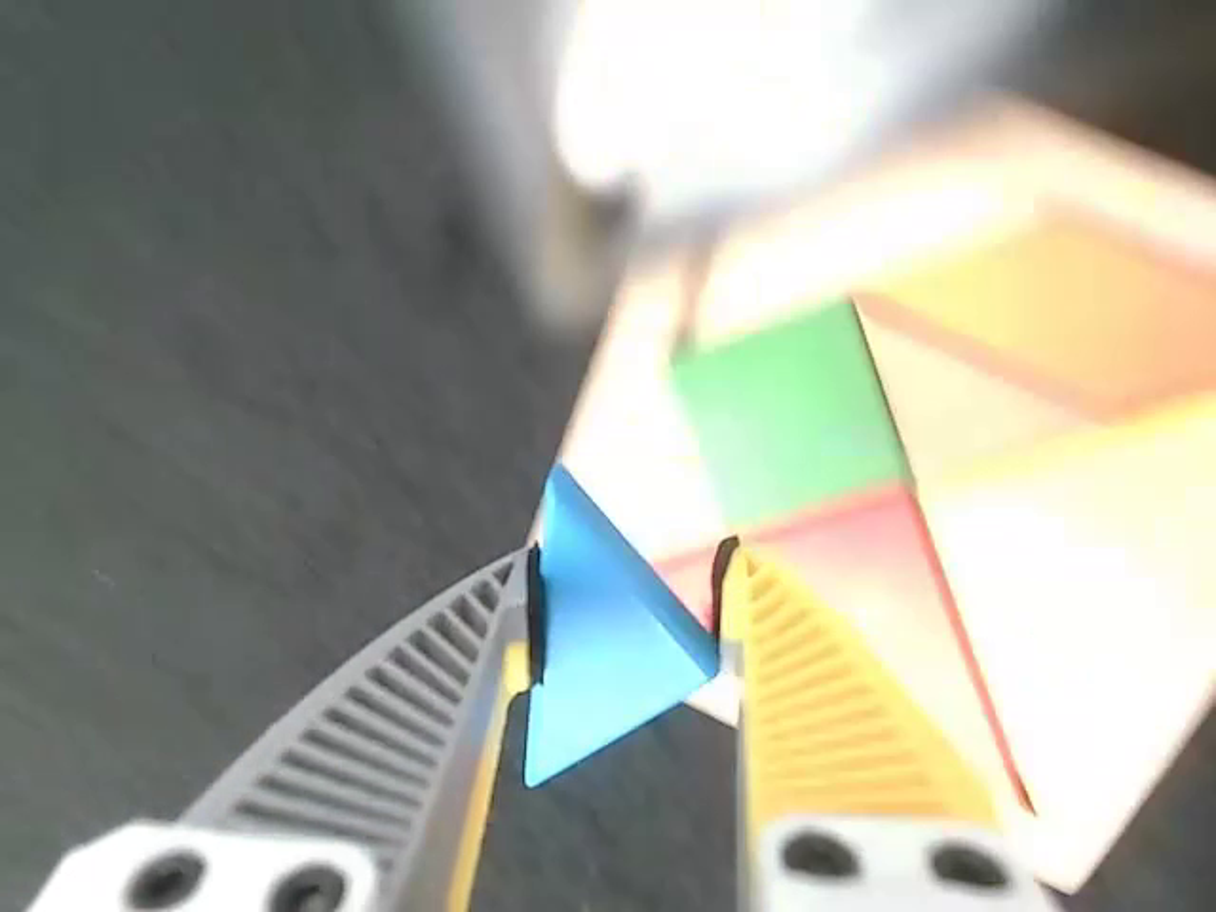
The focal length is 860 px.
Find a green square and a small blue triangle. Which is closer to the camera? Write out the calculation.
Green square: pixel (787, 403), depth ≈ 16.0 cm
Small blue triangle: pixel (627, 650), depth ≈ 12.2 cm
Depths: 12.2 < 16.0
Closer to the camera: small blue triangle
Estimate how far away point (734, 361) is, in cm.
16.1
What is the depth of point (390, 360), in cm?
18.4
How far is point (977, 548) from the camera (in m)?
0.158
